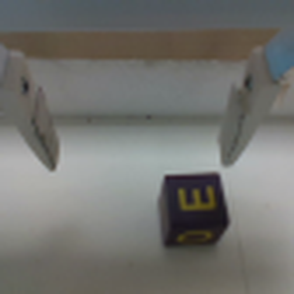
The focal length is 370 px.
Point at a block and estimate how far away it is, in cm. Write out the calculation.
Location: (194, 208)
Edges: (162, 208), (225, 208)
Size in pixels = 225 − 162 = 63 px
Actual size ≈ 3.7 cm
Distance from the camera = focal length × actual size / size in pixels = 370 × 3.7 / 63 = 21.7 cm
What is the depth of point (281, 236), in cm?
24.9
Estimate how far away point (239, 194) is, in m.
0.263
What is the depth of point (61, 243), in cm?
23.5
